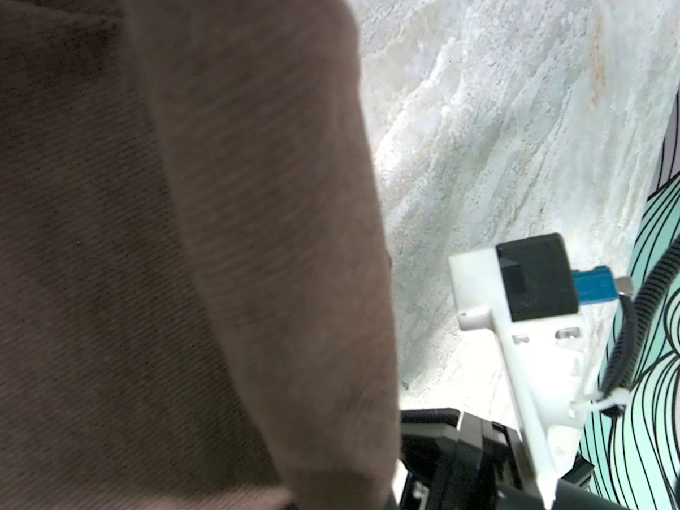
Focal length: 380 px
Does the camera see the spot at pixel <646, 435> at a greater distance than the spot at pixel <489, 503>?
Yep
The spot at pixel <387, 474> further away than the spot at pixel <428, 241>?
Nope
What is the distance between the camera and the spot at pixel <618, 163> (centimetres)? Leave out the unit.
31.8
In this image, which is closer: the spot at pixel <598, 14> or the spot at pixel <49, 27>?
spot at pixel <49, 27>
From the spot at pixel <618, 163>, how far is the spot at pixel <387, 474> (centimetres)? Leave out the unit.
34.7
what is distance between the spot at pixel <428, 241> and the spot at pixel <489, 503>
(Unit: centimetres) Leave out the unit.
12.5
